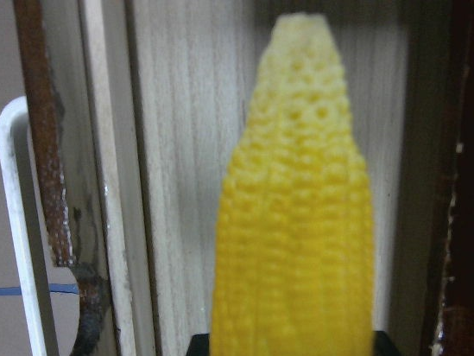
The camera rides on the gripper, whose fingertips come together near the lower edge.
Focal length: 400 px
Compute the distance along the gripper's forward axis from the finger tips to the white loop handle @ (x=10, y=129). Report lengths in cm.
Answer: About 2.2 centimeters along the axis.
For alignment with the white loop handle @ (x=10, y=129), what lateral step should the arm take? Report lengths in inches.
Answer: 4.7 inches to the left, roughly.
